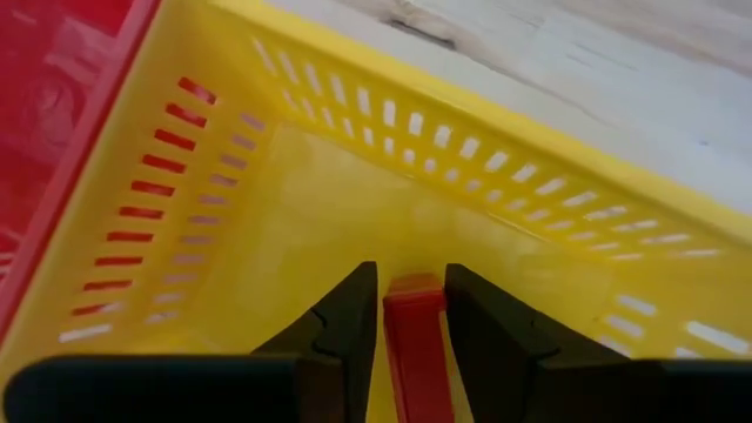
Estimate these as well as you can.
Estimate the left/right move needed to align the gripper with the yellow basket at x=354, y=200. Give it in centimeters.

It's 1.8 centimeters to the left.

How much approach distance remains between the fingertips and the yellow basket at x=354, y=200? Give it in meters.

0.030 meters or so.

